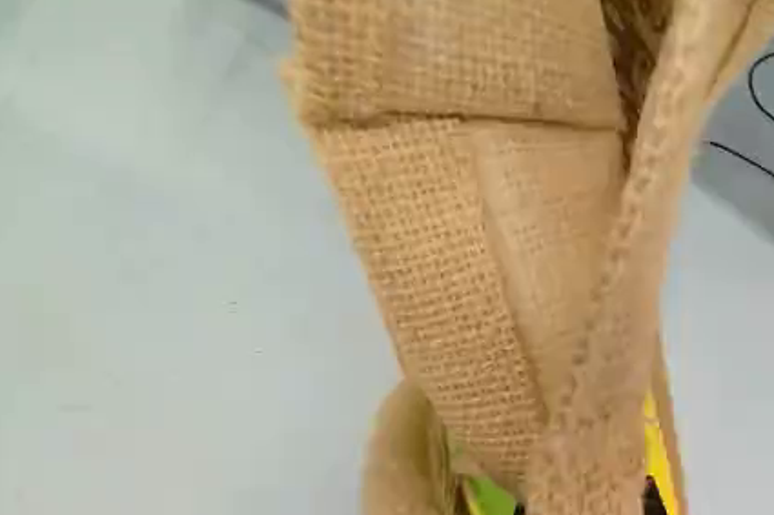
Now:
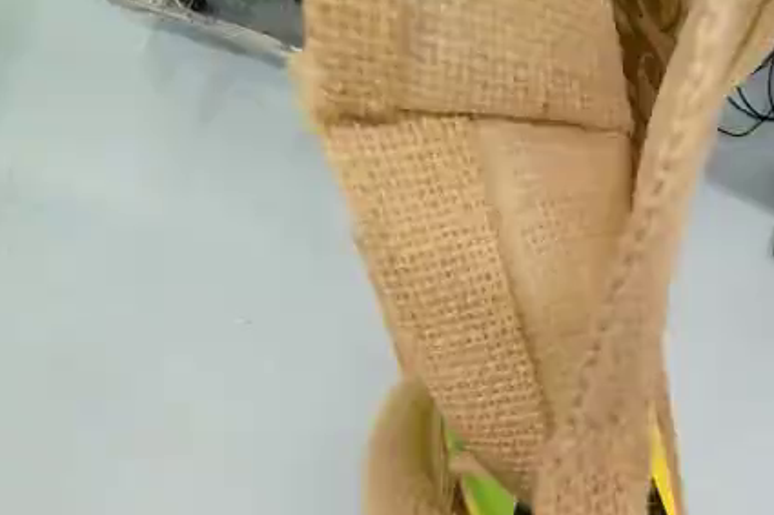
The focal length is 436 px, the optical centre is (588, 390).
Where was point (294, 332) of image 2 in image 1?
[283, 321]
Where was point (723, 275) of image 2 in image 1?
[761, 329]
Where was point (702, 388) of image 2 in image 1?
[723, 448]
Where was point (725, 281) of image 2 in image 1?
[763, 336]
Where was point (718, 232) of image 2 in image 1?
[762, 283]
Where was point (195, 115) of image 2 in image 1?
[220, 72]
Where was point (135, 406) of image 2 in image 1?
[87, 378]
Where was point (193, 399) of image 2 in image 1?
[155, 380]
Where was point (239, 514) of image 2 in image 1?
out of view
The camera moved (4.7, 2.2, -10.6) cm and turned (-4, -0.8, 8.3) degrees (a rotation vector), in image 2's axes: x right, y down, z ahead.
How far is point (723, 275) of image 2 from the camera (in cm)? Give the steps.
In image 1: (761, 329)
Lens distortion: small
Corrected for the turn = (761, 329) rotated by (4, 0.8, -8.3) degrees = (758, 272)
Parallax in x = 758 − 723 = 35 px
Pixels from centre = 758 − 588 = 170 px
Depth = (focal length × move right − pixels from centre × move ahead) / parallax = (436 × 4.7 − 170 × (-10.6)) / 35 = (2049.2 − (-1802)) / 35 = 3851.2 / 35 = 110.0 cm
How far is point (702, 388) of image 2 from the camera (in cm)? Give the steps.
In image 1: (723, 448)
Lens distortion: small
Corrected for the turn = (723, 448) rotated by (4, 0.8, -8.3) degrees = (734, 397)
Parallax in x = 734 − 702 = 32 px
Pixels from centre = 734 − 588 = 146 px
Depth = (focal length × move right − pixels from centre × move ahead) / parallax = (436 × 4.7 − 146 × (-10.6)) / 32 = (2049.2 − (-1547.6)) / 32 = 3596.8 / 32 = 112.4 cm
